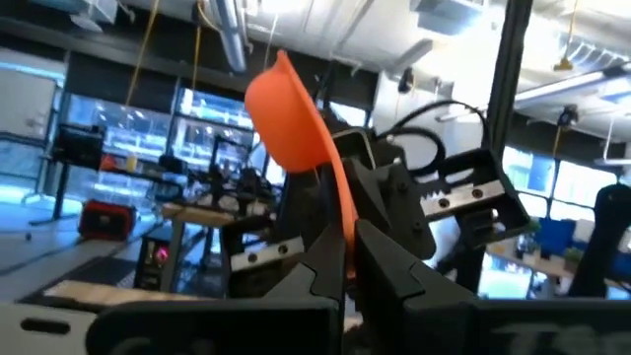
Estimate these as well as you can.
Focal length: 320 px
**Question:** Along the viewing direction, how far away is the surface at (x=431, y=248) (centimeters)? Leave out the unit.
**Answer:** 17

**Question:** What's the distance from my viewpoint to the surface at (x=314, y=258) (centimeters)? Leave out the unit.
**Answer:** 8

**Question:** In this picture, how far from the camera is the surface at (x=216, y=31) (centimeters)? Leave out the unit.
**Answer:** 420

**Question:** Does the camera see the surface at (x=295, y=280) at a greater distance than the surface at (x=130, y=20)?
**Answer:** no

**Question:** How far off is the surface at (x=10, y=202) from whoever took this picture (centimeters)? Leave out the unit.
**Answer:** 376

**Question:** How far back from the lens is the surface at (x=514, y=293) (centimeters)? Leave out the unit.
**Answer:** 353

**Question:** Determine the distance from the surface at (x=130, y=20) to the surface at (x=216, y=31). Measure in centimeters. Leave out the unit.
**Answer:** 107

